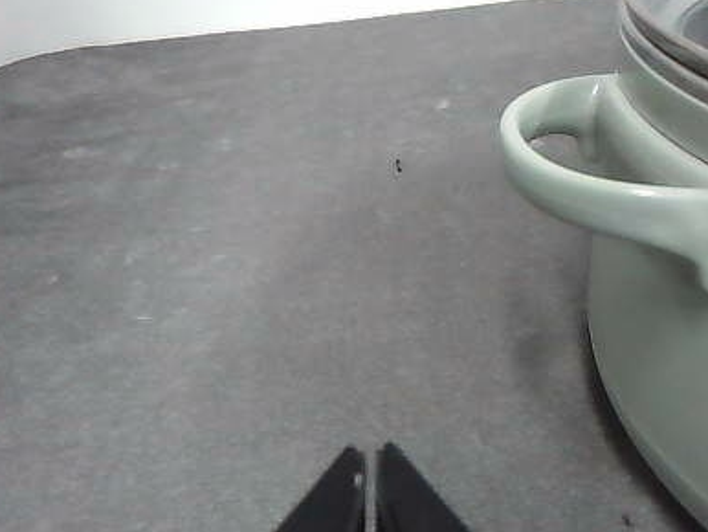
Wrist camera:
I'm checking: the spot at pixel (354,46) further than 40 in from the camera? Reply YES or NO.
NO.
Depth to the dark grey tabletop at (136,288), please. In inches, please.
The depth is 16.0 in.
Camera distance of the spot at pixel (116,76) in inches?
Roughly 27.2 in.
Which one is more distant from the lens: the spot at pixel (177,116) or the spot at pixel (167,57)?
Looks like the spot at pixel (167,57).
Which lies at the greater depth: the spot at pixel (140,347) or the spot at pixel (167,109)?
Looks like the spot at pixel (167,109).
